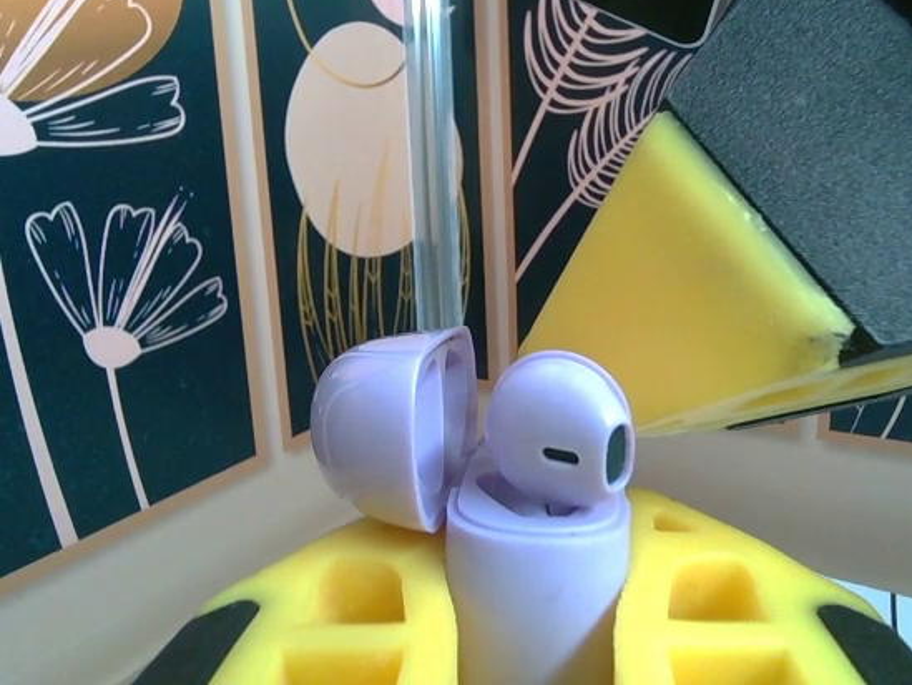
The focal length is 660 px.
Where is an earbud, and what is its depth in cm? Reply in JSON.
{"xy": [558, 414], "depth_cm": 7.1}
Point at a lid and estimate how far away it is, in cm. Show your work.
Location: (392, 409)
Opposite edges: (393, 336), (393, 524)
Size in the image = 524 - 336 = 188 px
Physical size ≈ 2.3 cm
Distance from the camera = focal length * physical size / size in the image = 660 * 2.3 / 188 = 8.1 cm
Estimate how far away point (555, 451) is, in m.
0.072
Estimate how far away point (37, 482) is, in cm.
44.7
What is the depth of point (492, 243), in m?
0.792
